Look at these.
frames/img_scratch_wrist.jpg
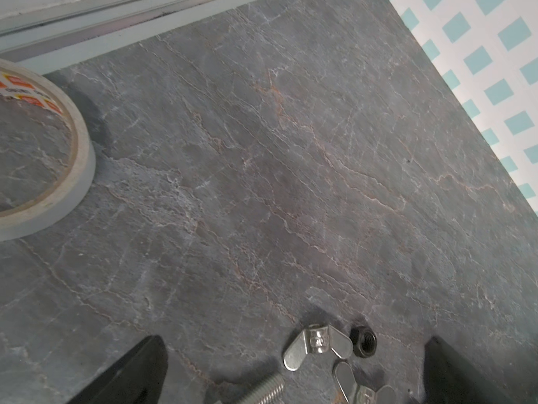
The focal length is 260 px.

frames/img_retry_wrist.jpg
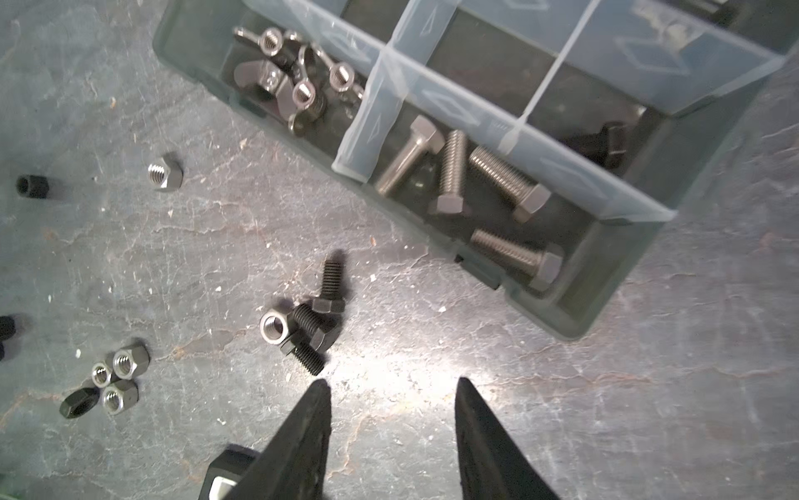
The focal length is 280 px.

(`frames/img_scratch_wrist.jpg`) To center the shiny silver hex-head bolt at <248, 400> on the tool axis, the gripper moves 2.6 centimeters to the left and 9.1 centimeters down.
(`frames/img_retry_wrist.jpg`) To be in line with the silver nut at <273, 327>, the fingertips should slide 8.8 centimeters to the left.
